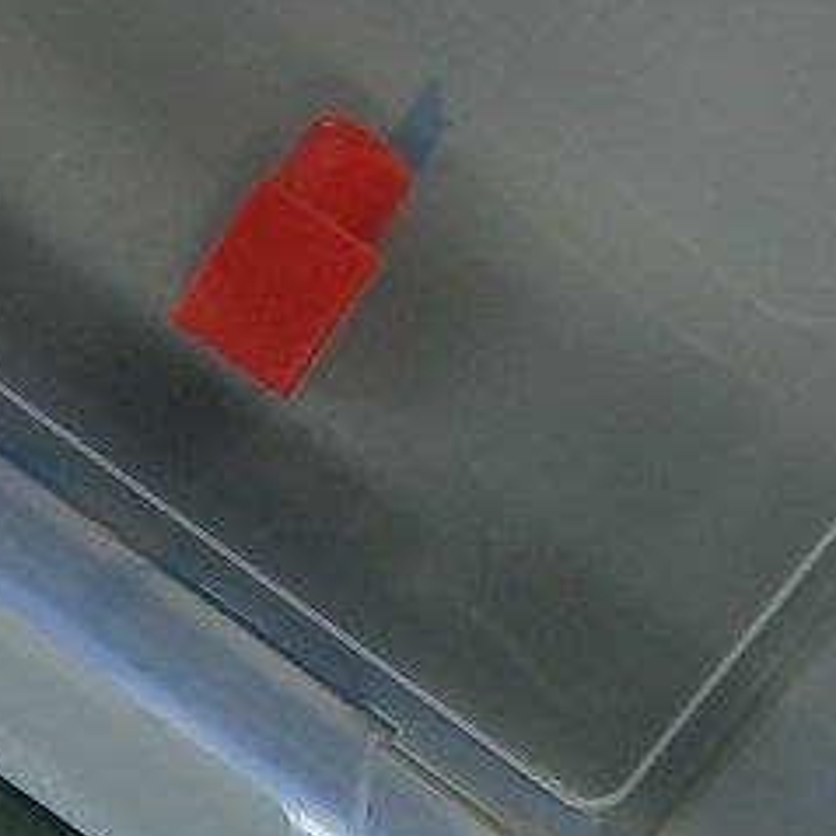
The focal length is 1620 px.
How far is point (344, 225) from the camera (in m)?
0.34
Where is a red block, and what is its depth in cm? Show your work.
Position in the image: (271, 295)
Edges: (228, 357), (374, 139)
Size in the image = √((374 - 228)² + (357 - 139)²) = 262 px
Real size ≈ 5.6 cm
Distance = focal length × real size / size in the image = 1620 × 5.6 / 262 = 34.6 cm
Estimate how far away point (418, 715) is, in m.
0.40
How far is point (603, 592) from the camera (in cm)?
39.3
